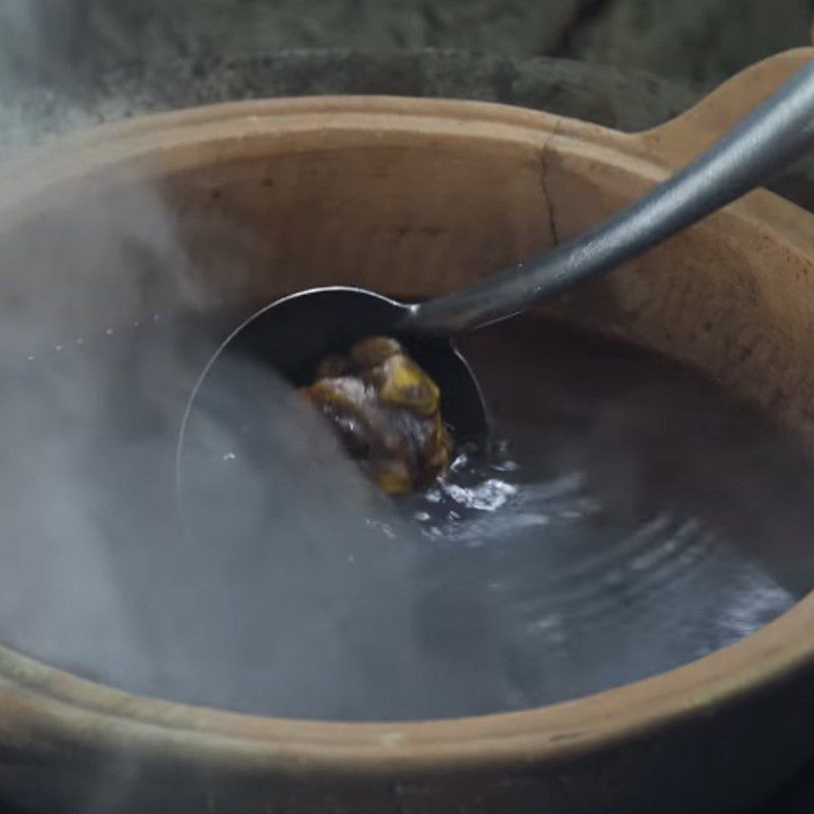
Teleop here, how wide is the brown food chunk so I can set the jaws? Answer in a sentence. The real width of the brown food chunk is roughly 0.044 metres.
